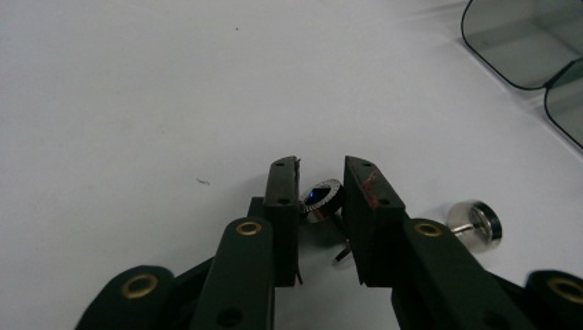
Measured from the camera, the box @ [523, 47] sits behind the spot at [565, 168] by 41 millimeters.
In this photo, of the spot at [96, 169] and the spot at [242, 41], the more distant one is the spot at [242, 41].
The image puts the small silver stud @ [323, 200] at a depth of 88 millimeters.
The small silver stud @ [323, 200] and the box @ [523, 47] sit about 170 millimeters from each other.
